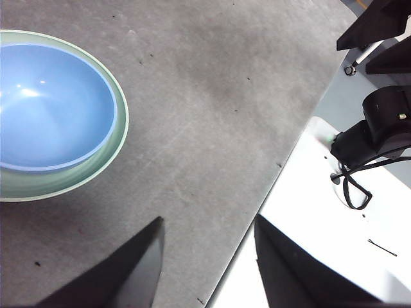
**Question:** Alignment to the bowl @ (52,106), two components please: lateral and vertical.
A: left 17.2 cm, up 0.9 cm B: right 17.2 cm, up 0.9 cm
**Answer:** A

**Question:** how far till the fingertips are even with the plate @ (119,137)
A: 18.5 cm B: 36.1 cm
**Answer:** A

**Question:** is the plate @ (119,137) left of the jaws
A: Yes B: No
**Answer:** A

